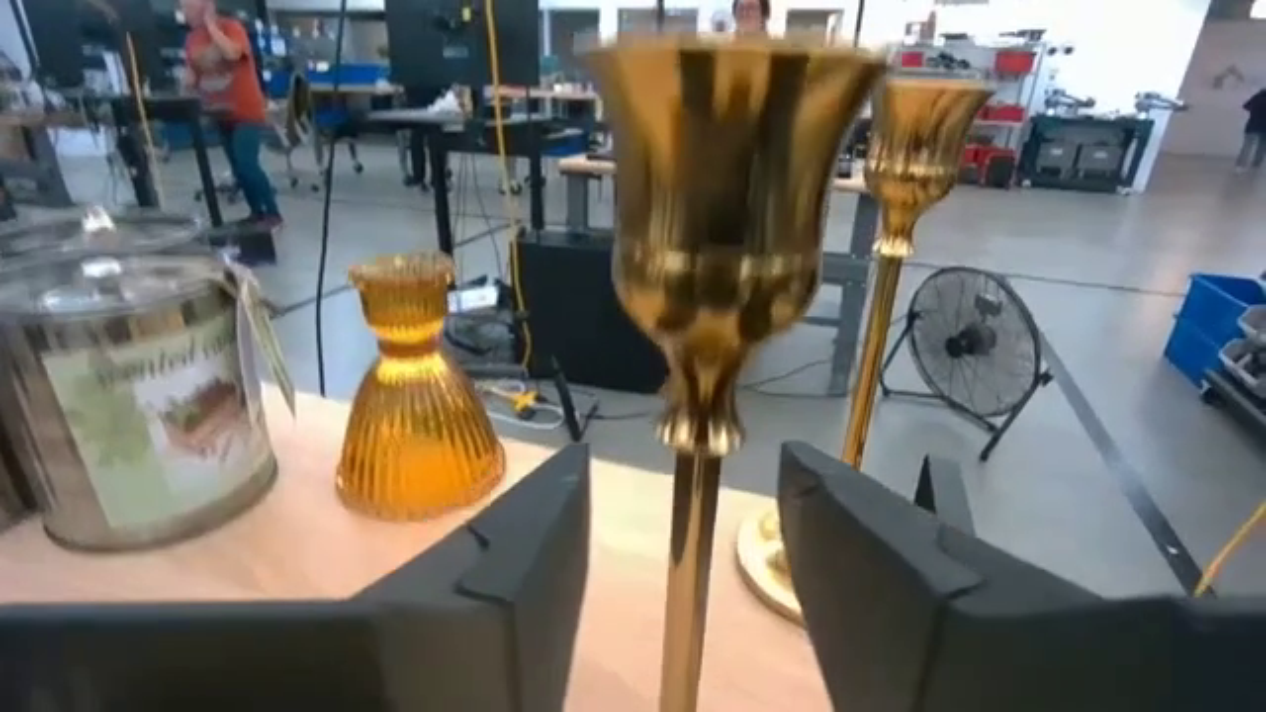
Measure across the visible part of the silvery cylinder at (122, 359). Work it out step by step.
Actual size ≈ 10.2 cm
Edges: (99, 258), (164, 541)
Size in the image = √((164 − 99)² + (541 − 258)²) = 290 px
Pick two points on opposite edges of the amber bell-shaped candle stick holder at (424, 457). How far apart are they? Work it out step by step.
Actual size ≈ 10.2 cm
Edges: (420, 254), (420, 517)
Size in the image = 517 − 254 = 263 px
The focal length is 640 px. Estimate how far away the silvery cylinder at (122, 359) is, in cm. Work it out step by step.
Depth = focal length × actual size / size in the image = 640 × 10.2 / 290 = 22.5 cm
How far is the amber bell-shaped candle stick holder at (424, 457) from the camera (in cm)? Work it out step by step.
Depth = focal length × actual size / size in the image = 640 × 10.2 / 263 = 24.8 cm
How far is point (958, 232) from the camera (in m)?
5.025
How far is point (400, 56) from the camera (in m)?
2.521
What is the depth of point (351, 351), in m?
2.814
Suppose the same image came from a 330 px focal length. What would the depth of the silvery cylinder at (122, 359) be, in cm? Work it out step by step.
Depth = focal length × actual size / size in the image = 330 × 10.2 / 290 = 11.6 cm
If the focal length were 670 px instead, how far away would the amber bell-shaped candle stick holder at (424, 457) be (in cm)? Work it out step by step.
Depth = focal length × actual size / size in the image = 670 × 10.2 / 263 = 26.0 cm
